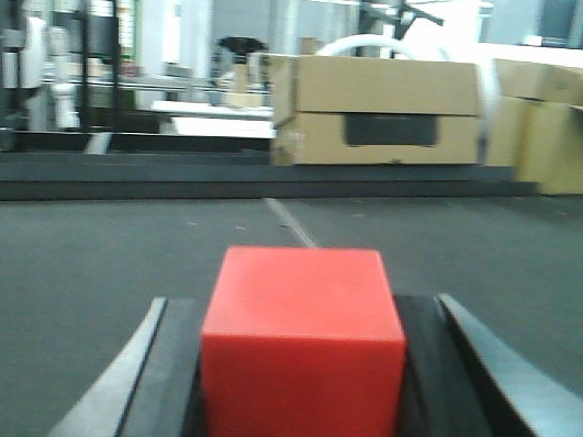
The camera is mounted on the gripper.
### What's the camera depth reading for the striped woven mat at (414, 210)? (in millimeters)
No striped woven mat in view

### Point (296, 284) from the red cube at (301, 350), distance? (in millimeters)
Approximately 16 millimeters

